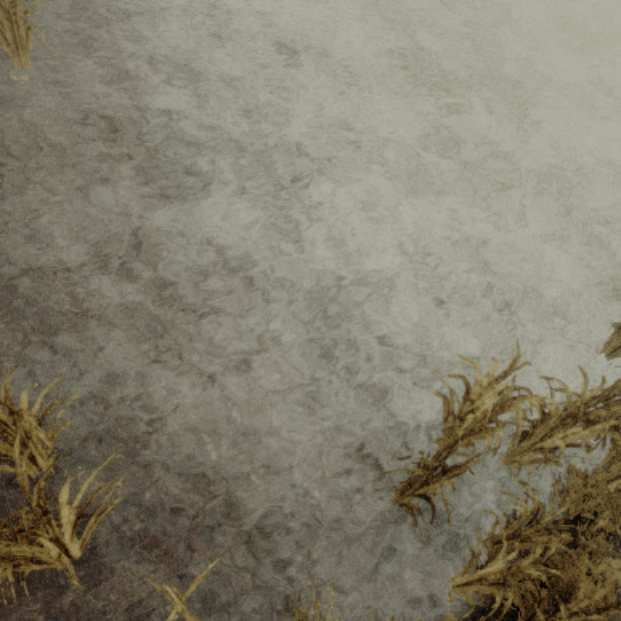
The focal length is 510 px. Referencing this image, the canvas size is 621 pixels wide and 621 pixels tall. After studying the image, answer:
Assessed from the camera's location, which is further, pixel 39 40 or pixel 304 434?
pixel 39 40

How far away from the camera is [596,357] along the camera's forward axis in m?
6.67

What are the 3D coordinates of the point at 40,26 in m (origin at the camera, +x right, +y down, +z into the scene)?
(-3.22, -3.38, 7.44)

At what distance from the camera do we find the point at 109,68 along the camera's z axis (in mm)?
7377

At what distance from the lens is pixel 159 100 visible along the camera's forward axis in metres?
7.31

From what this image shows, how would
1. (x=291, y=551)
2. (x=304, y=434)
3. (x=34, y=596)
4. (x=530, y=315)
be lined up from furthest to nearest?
(x=530, y=315)
(x=304, y=434)
(x=291, y=551)
(x=34, y=596)

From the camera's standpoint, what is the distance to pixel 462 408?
510 centimetres

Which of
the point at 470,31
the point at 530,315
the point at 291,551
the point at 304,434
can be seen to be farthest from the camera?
the point at 470,31

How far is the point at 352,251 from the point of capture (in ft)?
22.1

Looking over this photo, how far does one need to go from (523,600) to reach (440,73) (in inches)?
343

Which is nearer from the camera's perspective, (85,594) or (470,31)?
(85,594)

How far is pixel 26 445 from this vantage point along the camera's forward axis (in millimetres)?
3964

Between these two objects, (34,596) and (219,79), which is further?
(219,79)

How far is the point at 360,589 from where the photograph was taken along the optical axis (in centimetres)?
440

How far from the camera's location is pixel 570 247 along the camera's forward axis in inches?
313

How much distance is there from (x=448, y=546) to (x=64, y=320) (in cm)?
436

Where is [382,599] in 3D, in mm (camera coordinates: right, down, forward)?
(666, 2692, 4388)

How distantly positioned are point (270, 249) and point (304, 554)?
353cm

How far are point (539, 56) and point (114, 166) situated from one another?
360 inches

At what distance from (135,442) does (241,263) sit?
2.37 meters

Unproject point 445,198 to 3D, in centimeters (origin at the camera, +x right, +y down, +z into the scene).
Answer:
(206, -163, 782)

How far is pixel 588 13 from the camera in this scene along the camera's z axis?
13093mm

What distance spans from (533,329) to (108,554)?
566 cm
